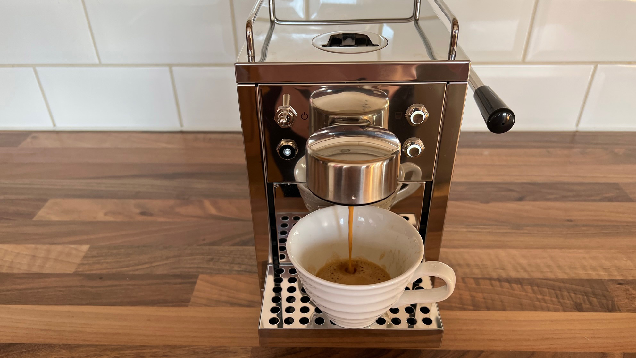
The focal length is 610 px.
Estimate depth: the chrome group head cover. Answer in a sentence. -> The chrome group head cover sits about 13.7 inches away.
Estimate depth: the chrome machine panel at (394,122). Answer in a sentence. -> The chrome machine panel at (394,122) sits about 16.2 inches away.
Estimate depth: the white ceramic cup at (372,246). Answer in a sentence. -> The white ceramic cup at (372,246) sits about 17.9 inches away.
Estimate depth: the drip tray. Answer in a sentence. -> The drip tray sits about 16.8 inches away.
Estimate depth: pixel (379,9). Answer in a sentence. -> Pixel (379,9) sits about 25.7 inches away.
Estimate depth: pixel (385,72). Answer in a sentence. -> Pixel (385,72) sits about 15.5 inches away.
